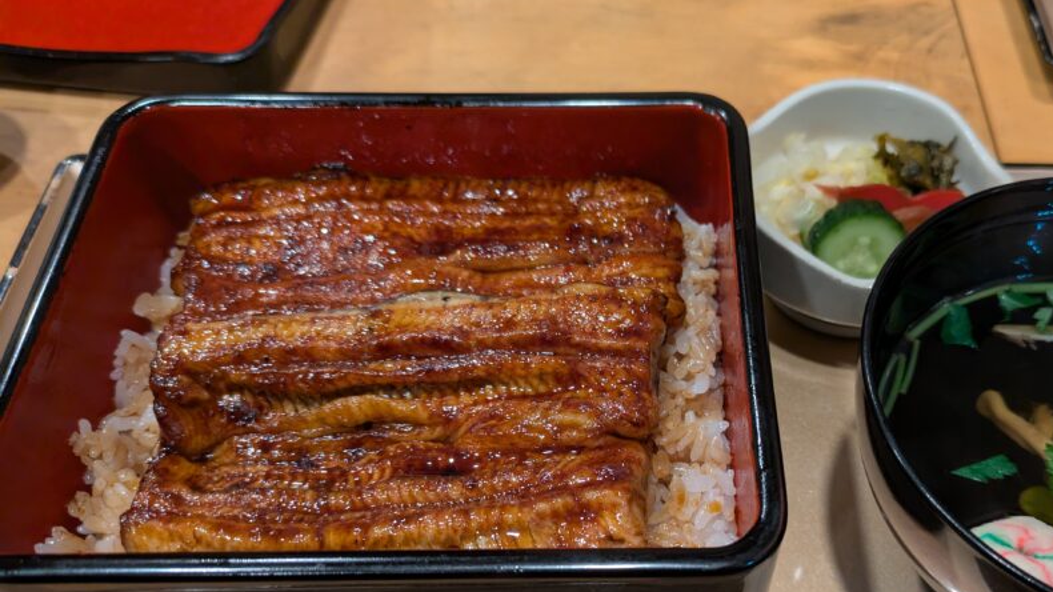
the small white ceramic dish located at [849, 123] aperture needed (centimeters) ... 7.4
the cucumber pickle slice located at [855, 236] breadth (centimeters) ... 2.7
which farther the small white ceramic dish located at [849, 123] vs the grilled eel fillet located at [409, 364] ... small white ceramic dish
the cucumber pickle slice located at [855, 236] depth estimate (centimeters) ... 31.9
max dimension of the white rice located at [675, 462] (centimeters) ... 15.3
